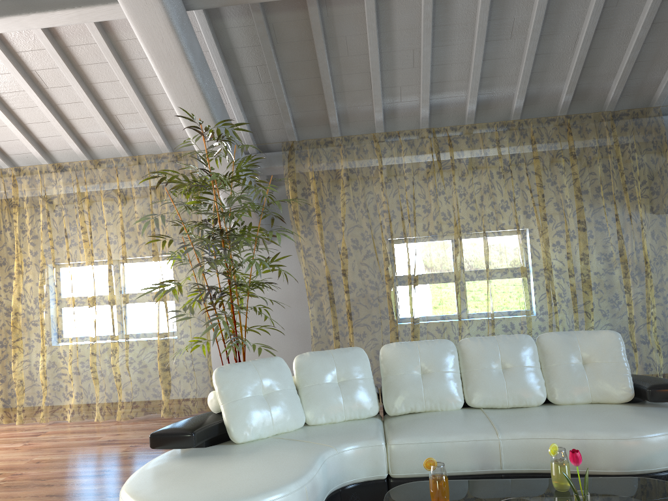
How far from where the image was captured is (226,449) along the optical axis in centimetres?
301

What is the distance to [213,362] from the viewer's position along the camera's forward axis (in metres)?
6.44

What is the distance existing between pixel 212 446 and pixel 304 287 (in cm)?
336

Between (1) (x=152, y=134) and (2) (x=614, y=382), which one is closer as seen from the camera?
(2) (x=614, y=382)

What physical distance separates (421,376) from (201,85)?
2.64m

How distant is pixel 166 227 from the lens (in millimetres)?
11857

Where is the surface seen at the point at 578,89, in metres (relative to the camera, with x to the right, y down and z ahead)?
(2.21, -1.45, 5.23)

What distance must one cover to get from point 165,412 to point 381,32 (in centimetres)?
1592

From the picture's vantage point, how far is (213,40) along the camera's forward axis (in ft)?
15.0

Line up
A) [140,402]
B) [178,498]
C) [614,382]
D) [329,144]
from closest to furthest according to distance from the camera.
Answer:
[178,498]
[614,382]
[329,144]
[140,402]

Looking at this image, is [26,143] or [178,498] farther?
[26,143]

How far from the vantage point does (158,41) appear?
3.95m

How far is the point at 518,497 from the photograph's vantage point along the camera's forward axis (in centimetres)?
230

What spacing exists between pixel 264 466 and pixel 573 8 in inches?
158

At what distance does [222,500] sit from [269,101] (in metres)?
3.79

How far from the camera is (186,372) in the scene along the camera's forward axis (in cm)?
1242

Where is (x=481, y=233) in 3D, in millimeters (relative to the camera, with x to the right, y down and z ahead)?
(2820, -317, 11039)

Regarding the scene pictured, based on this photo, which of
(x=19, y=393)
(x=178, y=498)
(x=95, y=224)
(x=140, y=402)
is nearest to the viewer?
(x=178, y=498)

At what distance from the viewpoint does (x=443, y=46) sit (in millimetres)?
4765

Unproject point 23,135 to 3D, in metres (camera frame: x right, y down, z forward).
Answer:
(-2.97, -1.10, 5.53)

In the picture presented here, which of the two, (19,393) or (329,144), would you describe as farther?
(19,393)

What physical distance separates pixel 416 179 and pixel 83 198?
796 cm

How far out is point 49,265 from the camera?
45.8 ft
